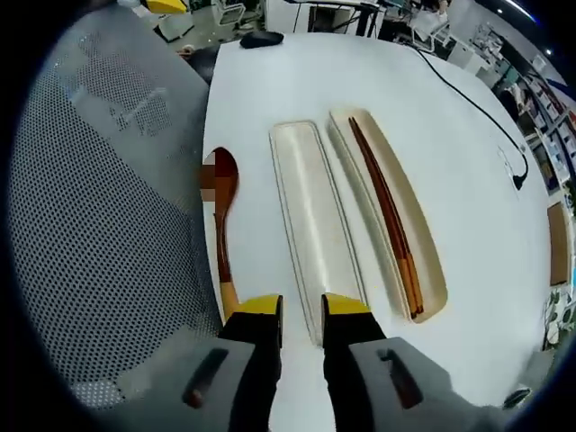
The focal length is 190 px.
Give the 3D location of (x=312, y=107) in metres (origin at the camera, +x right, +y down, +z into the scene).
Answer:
(0.022, -0.139, 0.226)

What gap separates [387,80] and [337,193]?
276mm

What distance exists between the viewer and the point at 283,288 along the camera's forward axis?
0.155m

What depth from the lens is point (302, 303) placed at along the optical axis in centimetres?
15.0

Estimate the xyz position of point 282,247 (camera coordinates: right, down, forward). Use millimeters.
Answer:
(-12, 31, 167)

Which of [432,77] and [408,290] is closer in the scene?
[408,290]

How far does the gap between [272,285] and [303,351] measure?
6.8 centimetres

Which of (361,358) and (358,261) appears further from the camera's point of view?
(358,261)

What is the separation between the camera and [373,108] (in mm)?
230

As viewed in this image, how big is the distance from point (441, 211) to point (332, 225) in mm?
140

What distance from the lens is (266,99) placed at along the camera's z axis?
0.231 m

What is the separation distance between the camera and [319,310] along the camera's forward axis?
14.8cm

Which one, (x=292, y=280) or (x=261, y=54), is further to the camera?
(x=261, y=54)

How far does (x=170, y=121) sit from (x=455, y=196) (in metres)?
0.383

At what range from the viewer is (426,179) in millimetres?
193

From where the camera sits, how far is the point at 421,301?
13.5cm

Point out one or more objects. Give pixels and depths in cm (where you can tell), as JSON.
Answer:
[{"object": "black mouse", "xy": [261, 38]}, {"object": "black cable", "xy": [477, 108]}, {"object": "brown wooden spoon", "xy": [222, 193], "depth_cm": 17.4}, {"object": "grey mesh chair", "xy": [108, 225]}, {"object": "white table", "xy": [297, 72], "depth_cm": 25.8}]

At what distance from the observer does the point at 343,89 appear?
0.797 ft
